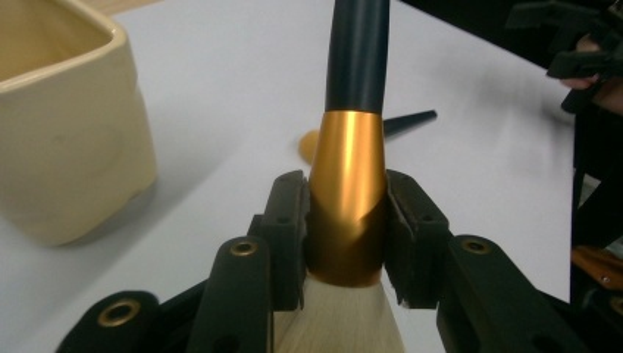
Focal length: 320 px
Input: In a pixel editor, which arrow, left or right, would you hold to drag a marker placed on the gold ferrule over to the cup?
1. left
2. right
Output: 1. left
Input: To list the cup after the gold ferrule when naming things across the image from one edge to the other, which edge, left or right, do you begin at?
1. left
2. right
Output: 2. right
Input: If depth is the z coordinate along the optical axis, pointing away from the lens, is the depth of the cup lower than that of the gold ferrule?
1. yes
2. no
Output: 2. no
